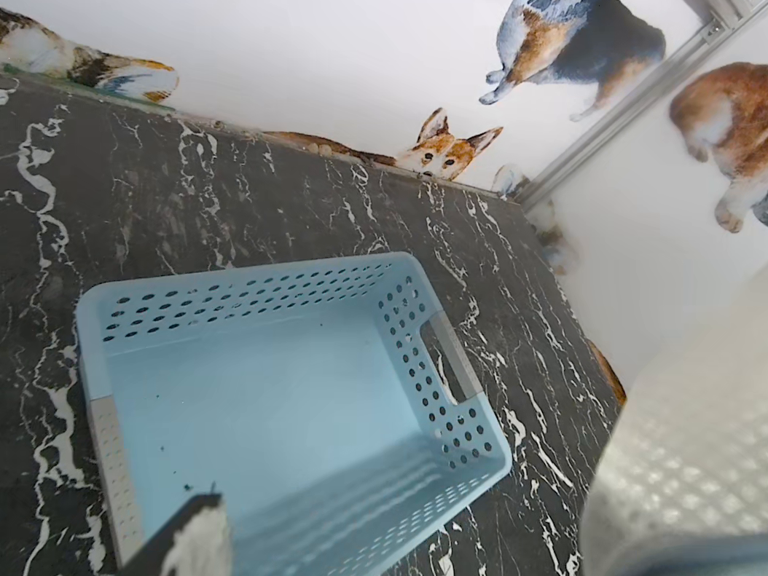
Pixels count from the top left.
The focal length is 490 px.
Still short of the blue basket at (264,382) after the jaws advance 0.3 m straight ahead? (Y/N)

N

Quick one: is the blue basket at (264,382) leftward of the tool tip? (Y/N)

Y

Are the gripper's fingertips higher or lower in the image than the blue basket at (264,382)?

lower

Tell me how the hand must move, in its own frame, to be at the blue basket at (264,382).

left 0.124 m, then down 0.196 m, then forward 0.256 m

